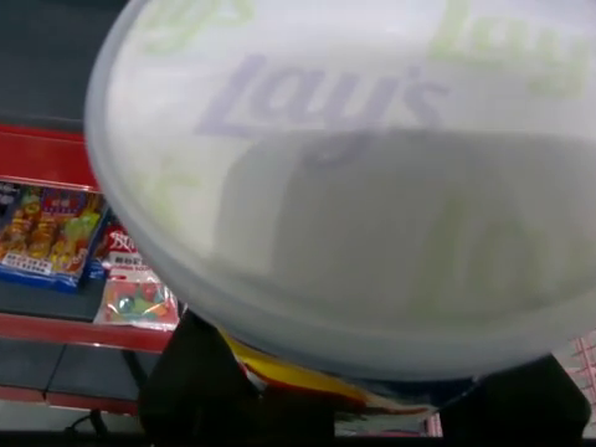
| point 47,415 depth (centimetres) | 95.6 |
| Euclidean distance point 35,179 to point 32,198 (centimetres) | 48.2 |
| point 35,179 range from camera (centimetres) | 27.7 |
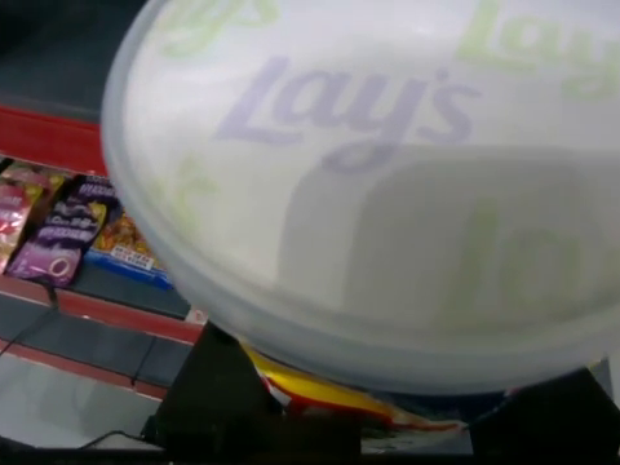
| point 17,65 depth (centimetres) | 34.8 |
| Euclidean distance point 17,65 to point 147,291 (centimetres) | 41.2 |
| point 147,291 range from camera (centimetres) | 69.0 |
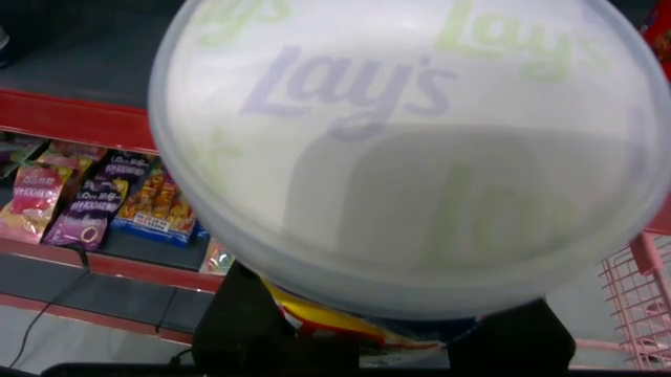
| point 111,338 depth (centimetres) | 100.2 |
| Euclidean distance point 47,192 to point 53,183 (centimetres) | 2.0 |
| point 46,206 range from camera (centimetres) | 69.8 |
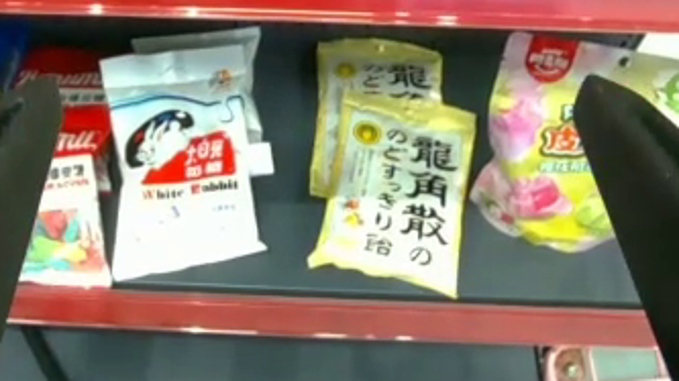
| point 296,180 depth (centimetres) | 65.9 |
| Euclidean distance point 512,68 to point 380,202 (centimetres) | 17.2 |
| point 341,223 range from camera (centimetres) | 61.8 |
